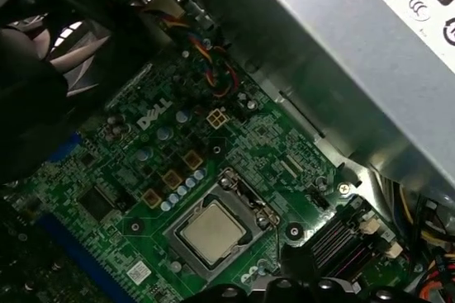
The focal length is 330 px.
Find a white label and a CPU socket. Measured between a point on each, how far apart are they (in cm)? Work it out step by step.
White label: at (139, 272), depth ≈ 21.8 cm
CPU socket: at (229, 219), depth ≈ 21.3 cm
Gap in the image plane ≈ 7.2 cm
Depth gap = 21.8 − 21.3 = 0.5 cm
Total distance = √(gap in the image plane² + depth gap²) = √(7.2² + 0.5²) = 7.2 cm
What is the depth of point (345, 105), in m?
0.105
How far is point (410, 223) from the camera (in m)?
0.212
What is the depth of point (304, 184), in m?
0.220
